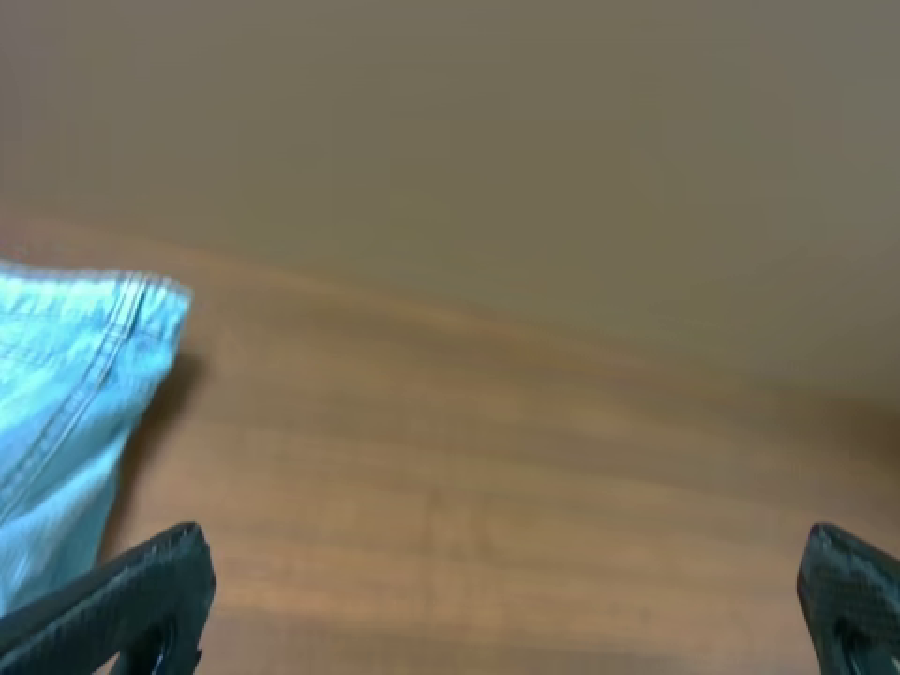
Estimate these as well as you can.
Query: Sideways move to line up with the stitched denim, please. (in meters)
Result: left 0.255
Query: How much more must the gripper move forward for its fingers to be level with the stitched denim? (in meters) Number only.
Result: 0.222
